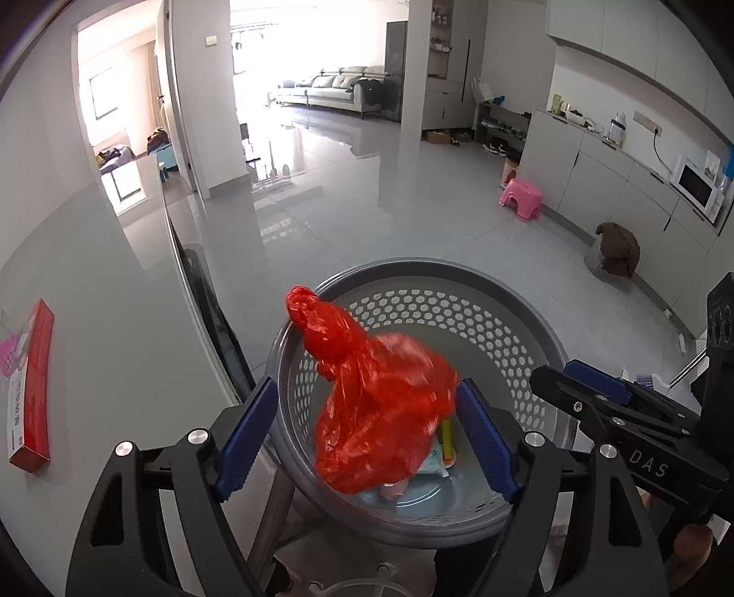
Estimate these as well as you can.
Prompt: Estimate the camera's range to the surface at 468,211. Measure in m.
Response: 1.80 m

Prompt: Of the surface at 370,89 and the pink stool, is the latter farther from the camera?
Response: no

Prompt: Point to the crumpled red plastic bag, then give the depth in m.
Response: 372,404, 0.15 m

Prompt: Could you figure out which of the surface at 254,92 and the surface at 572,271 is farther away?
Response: the surface at 254,92

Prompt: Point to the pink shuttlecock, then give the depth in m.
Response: There isn't a pink shuttlecock in this view.

